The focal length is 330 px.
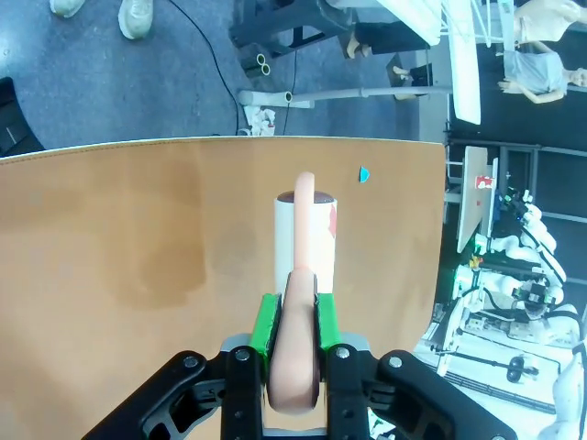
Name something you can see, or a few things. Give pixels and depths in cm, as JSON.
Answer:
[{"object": "lint roller", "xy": [304, 228], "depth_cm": 18.4}, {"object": "scrap", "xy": [363, 174], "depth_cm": 47.4}]

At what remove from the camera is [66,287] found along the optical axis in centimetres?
17.9

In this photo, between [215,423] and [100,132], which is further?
[100,132]

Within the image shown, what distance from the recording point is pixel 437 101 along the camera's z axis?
3.64 metres

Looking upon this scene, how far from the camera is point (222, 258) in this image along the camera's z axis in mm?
287

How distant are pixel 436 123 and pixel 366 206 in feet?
12.27

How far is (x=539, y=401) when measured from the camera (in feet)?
8.52

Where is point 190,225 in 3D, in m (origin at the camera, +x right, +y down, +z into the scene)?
(-0.080, -0.001, 0.255)

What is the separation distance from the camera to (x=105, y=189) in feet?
0.64

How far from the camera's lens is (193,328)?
0.27 metres

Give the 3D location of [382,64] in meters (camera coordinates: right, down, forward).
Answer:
(0.694, -1.245, 2.296)

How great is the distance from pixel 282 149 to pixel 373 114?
7.150 ft

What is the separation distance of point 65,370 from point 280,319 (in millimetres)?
166

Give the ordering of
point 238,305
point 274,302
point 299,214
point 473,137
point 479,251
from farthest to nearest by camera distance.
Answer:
point 473,137, point 479,251, point 238,305, point 299,214, point 274,302

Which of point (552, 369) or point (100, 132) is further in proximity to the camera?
point (552, 369)

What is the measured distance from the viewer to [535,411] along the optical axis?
2.56 metres

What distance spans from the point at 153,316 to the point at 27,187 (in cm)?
13.5

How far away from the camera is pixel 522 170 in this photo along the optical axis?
11.964 feet
